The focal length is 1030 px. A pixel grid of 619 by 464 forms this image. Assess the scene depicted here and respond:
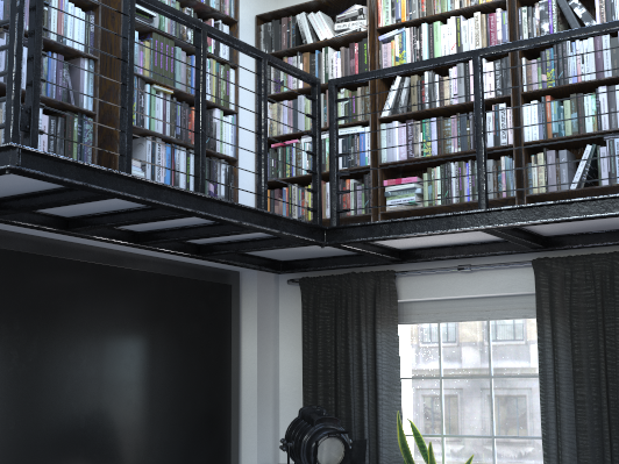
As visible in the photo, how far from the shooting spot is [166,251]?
5787 mm

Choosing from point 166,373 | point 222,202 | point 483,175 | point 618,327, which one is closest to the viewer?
point 222,202

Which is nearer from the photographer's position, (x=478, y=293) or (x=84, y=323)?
(x=84, y=323)

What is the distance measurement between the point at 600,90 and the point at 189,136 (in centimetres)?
225

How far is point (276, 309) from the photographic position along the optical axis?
6778 millimetres

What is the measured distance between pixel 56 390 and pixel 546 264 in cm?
273

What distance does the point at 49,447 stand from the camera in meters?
5.14

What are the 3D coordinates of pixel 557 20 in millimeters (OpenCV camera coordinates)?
(1376, -1176, 5774)

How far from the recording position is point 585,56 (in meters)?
5.65

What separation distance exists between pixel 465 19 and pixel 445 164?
35.0 inches

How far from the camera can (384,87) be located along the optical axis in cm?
638

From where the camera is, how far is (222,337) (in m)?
6.45

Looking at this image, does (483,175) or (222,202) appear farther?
(483,175)

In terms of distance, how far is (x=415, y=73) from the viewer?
6.32m

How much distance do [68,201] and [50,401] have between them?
4.22 feet

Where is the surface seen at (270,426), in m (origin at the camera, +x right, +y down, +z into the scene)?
(-0.25, 1.24, 6.60)

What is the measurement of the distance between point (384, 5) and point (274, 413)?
267 centimetres

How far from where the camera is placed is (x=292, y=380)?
21.9ft

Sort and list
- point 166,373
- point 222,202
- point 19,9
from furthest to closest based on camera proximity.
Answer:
point 166,373 > point 222,202 > point 19,9

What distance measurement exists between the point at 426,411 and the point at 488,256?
1.03 meters

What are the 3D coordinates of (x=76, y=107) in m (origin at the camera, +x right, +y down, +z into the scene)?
(-1.13, -0.60, 4.93)

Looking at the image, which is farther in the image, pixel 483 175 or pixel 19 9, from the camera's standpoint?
pixel 483 175

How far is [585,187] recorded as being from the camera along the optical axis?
5.53 m
